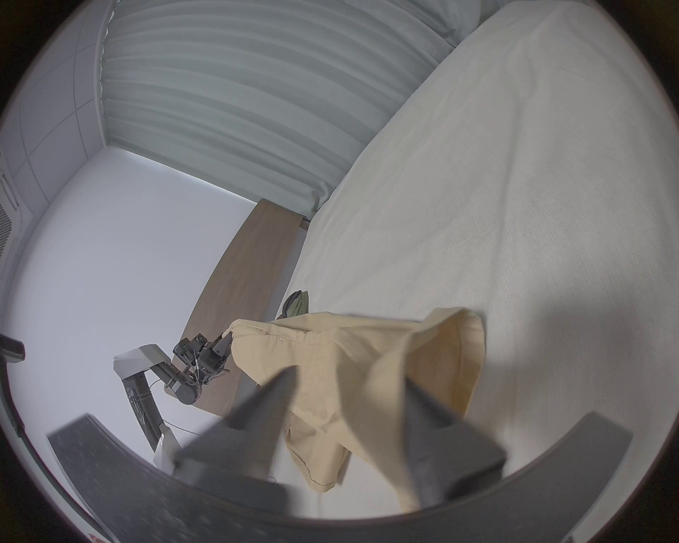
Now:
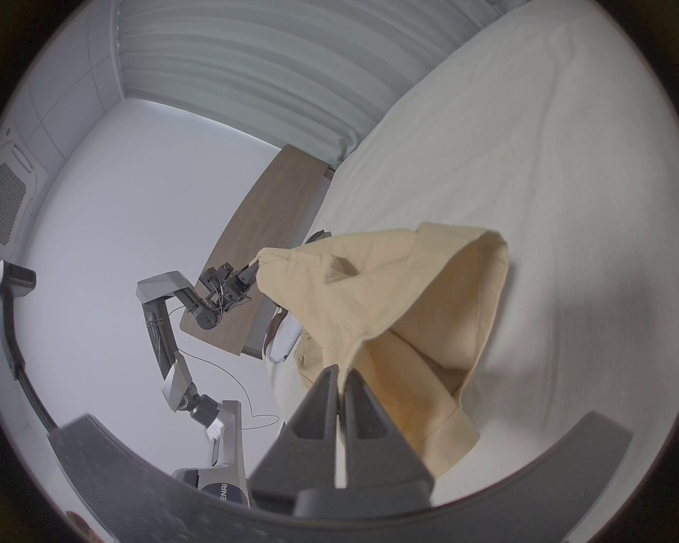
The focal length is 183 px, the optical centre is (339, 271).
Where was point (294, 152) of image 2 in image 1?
[269, 206]
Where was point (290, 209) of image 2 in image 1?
[268, 264]
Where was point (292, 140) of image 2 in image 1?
[267, 195]
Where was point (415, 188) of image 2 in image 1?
[379, 260]
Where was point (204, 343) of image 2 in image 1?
[191, 406]
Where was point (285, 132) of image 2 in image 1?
[259, 187]
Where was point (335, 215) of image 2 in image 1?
[311, 274]
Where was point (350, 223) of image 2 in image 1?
[324, 287]
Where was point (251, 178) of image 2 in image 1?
[229, 234]
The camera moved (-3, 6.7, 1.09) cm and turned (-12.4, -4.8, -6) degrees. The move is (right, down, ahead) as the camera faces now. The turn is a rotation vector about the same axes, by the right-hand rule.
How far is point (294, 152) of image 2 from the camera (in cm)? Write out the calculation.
In image 1: (269, 206)
Lens distortion: too large to triangulate
Depth by eye ≈ 127.1 cm
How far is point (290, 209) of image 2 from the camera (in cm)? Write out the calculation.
In image 1: (268, 264)
Lens distortion: small
Without the rotation = (268, 264) rotated by (12.4, 4.8, 6) degrees = (286, 217)
Shift in y = 217 − 209 = 8 px, too small to triangulate
Depth by eye ≈ 118.9 cm
